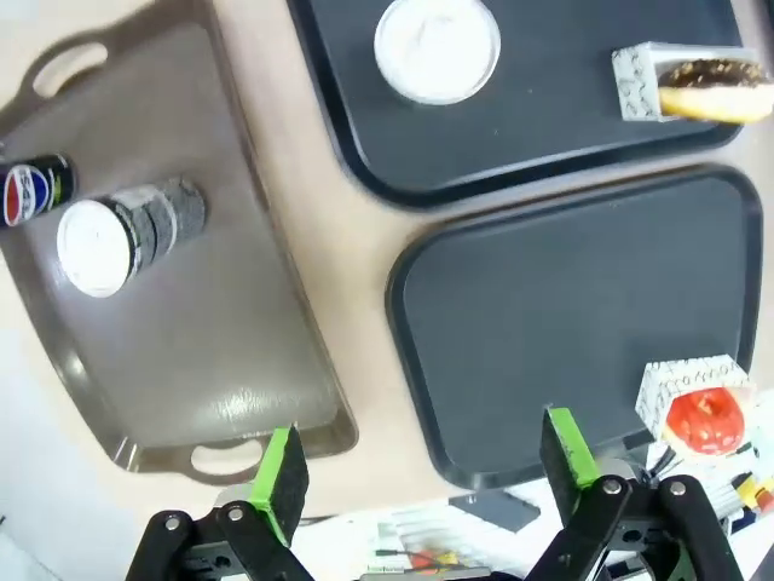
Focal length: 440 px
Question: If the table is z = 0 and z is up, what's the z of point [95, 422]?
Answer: 0.8 inches.

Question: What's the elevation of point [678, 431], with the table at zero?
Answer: 2.7 inches.

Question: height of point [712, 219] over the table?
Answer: 0.0 inches.

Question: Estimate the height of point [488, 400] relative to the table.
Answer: 0.0 inches.

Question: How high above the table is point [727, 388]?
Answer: 1.7 inches.

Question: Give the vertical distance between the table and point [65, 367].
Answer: 0.7 inches.

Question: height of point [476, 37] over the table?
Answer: 4.6 inches.

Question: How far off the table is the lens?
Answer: 11.9 inches.

